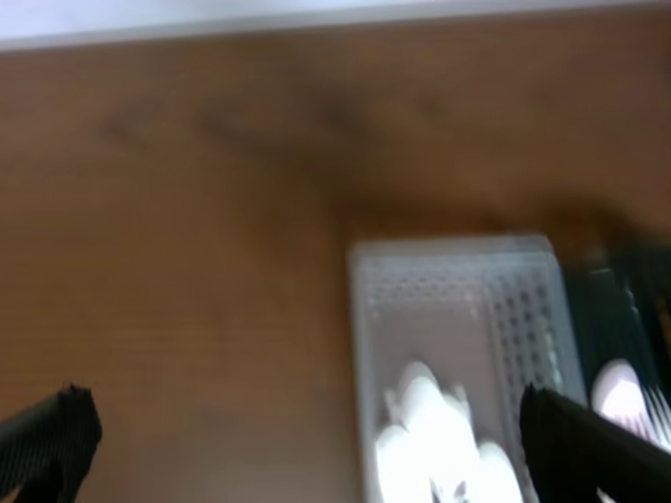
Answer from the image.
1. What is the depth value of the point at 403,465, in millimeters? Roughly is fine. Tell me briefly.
It's about 334mm away.
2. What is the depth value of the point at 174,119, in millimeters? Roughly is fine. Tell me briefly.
It's about 407mm away.
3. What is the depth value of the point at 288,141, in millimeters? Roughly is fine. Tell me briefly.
It's about 408mm away.
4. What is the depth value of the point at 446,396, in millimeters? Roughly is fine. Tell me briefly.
It's about 352mm away.
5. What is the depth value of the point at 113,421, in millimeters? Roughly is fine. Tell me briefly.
It's about 329mm away.
